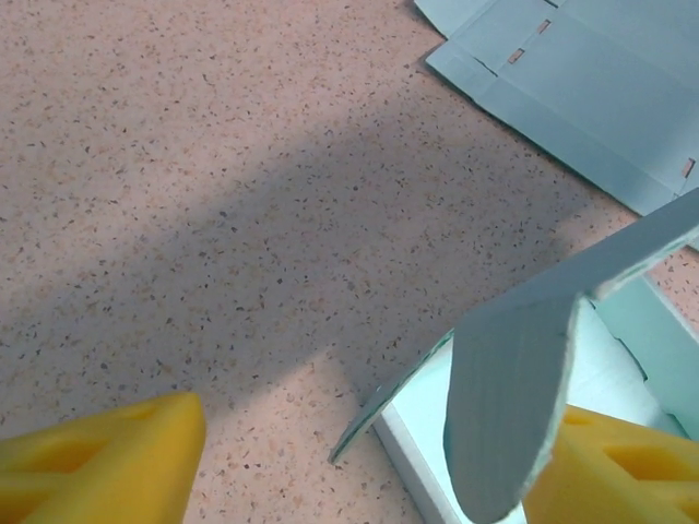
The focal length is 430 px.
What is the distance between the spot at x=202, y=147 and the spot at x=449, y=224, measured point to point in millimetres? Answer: approximately 157 mm
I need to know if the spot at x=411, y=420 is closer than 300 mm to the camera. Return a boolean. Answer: true
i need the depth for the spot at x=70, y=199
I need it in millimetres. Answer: approximately 236 mm
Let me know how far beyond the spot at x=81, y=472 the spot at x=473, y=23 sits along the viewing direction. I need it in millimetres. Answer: approximately 264 mm
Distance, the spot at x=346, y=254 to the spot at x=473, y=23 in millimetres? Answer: approximately 220 mm
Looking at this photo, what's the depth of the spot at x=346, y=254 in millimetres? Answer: approximately 243 mm
